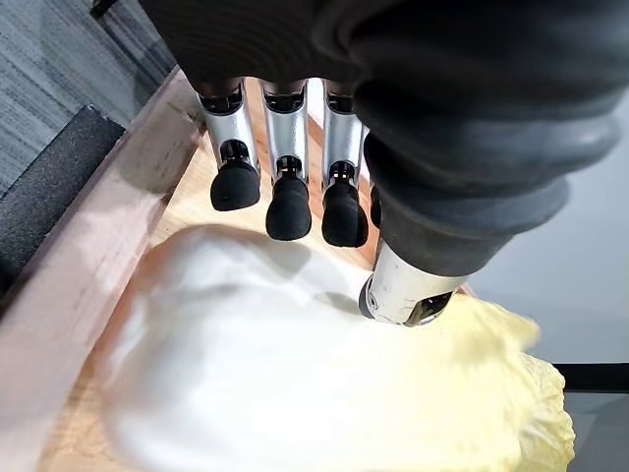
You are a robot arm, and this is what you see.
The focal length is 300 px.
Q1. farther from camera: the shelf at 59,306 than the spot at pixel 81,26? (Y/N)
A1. N

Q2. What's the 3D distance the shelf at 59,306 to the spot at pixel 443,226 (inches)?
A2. About 4.2 inches, straight-line.

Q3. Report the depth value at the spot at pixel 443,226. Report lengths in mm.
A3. 66 millimeters or so.

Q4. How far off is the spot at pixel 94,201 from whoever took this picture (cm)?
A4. 9.6 centimeters or so.

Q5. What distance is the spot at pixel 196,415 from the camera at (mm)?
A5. About 115 millimeters.

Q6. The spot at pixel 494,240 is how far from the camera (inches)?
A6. 2.7 inches.

